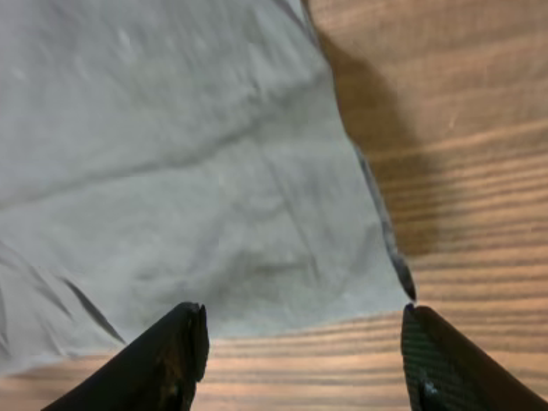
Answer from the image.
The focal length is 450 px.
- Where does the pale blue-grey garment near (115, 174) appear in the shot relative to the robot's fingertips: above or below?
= above
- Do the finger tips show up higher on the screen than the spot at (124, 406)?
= yes
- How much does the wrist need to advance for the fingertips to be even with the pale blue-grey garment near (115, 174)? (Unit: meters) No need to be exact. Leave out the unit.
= 0.10
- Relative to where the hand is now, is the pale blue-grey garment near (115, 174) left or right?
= left
